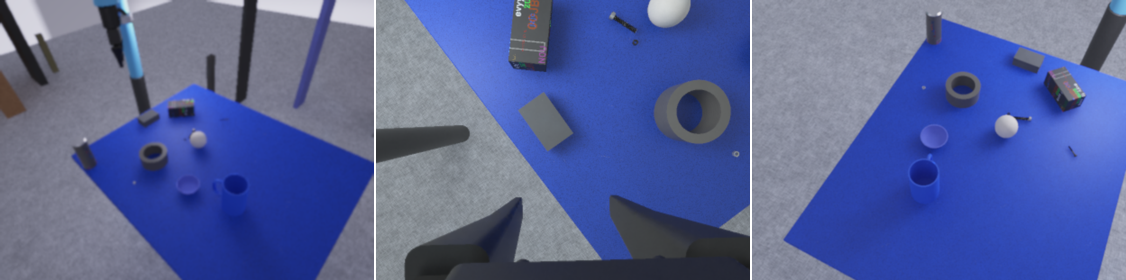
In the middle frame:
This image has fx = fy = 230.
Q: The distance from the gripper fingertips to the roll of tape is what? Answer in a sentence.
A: The gap between the jaw tips and the roll of tape is about 0.402 meters.
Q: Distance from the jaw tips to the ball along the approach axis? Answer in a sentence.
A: Moving straight along its axis, the tool tip reaches the level of the ball after 0.236 meters.
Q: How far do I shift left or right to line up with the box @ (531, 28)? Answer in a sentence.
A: The left/right displacement of the box @ (531, 28) relative to the tool tip is 0.038 meters left.
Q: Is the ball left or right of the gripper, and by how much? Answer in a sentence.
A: Measured left/right from the fingertips, the ball sits 0.188 meters right.
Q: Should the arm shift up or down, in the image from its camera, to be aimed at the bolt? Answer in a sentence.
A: Seen from the hand camera, aiming at the bolt calls for a shift up.
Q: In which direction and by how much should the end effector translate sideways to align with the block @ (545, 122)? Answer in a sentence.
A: For the fingers to line up with the block @ (545, 122), the hand should shift 0.015 meters left.
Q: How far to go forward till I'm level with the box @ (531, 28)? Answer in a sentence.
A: To be level with the box @ (531, 28), the gripper must still advance 0.241 meters.
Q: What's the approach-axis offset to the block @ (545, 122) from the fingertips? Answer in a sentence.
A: The along-axis distance from the fingertips to the block @ (545, 122) works out to 0.267 meters.
